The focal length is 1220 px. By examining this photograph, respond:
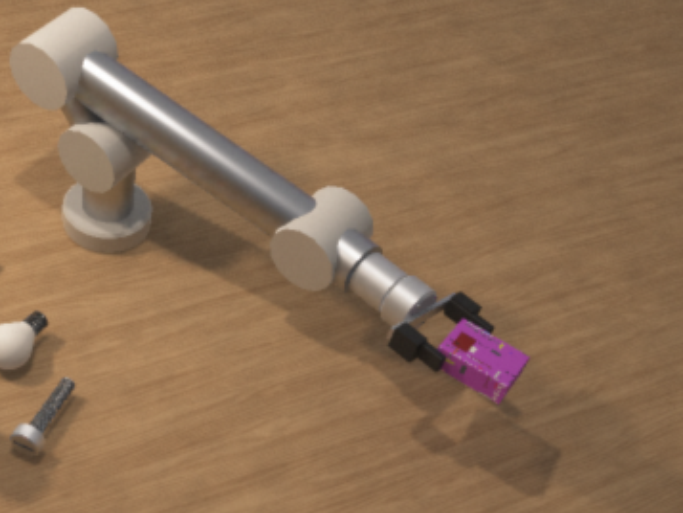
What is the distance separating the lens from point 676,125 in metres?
2.04

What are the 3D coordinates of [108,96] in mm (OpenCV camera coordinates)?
(-284, -194, 1480)

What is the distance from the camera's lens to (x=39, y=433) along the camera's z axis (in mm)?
1371

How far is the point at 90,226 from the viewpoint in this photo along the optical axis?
1604mm

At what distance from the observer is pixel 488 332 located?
1455 mm

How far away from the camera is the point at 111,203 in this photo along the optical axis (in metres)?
1.59

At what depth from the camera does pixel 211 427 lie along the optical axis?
4.792ft

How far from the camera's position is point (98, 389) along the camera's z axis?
1469 millimetres

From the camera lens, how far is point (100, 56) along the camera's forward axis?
4.896 ft

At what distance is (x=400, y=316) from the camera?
1432mm
